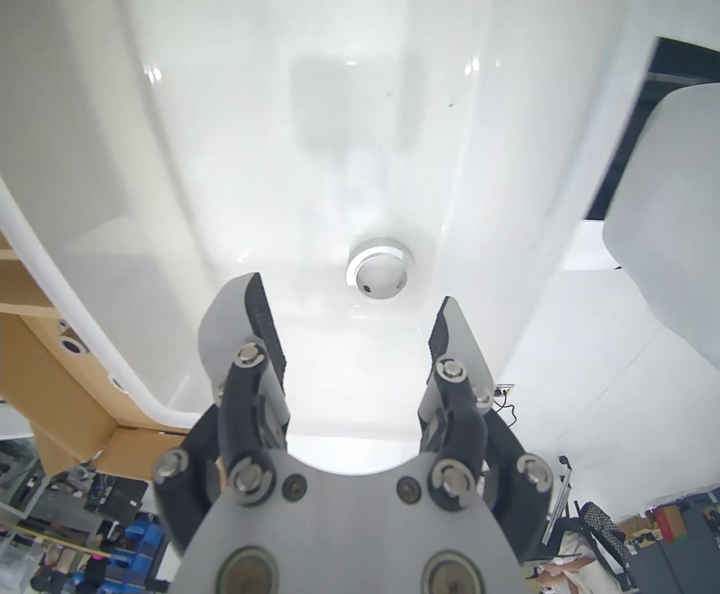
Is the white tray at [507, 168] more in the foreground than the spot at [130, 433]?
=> Yes.
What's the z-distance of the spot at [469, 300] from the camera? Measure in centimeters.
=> 21.4 centimetres.
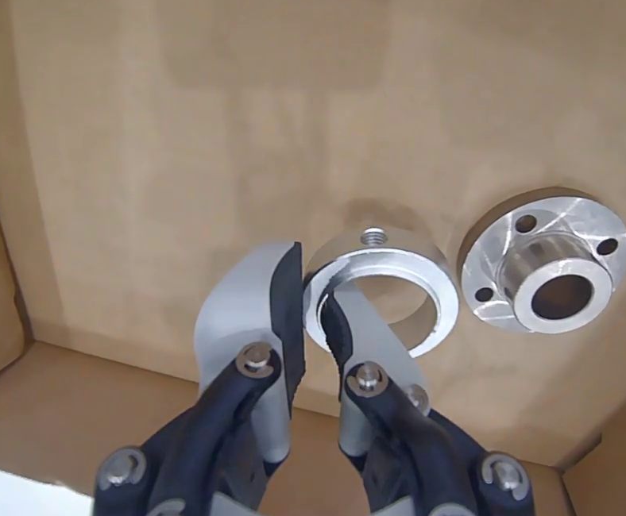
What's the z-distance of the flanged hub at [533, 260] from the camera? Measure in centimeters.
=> 11.8 centimetres.
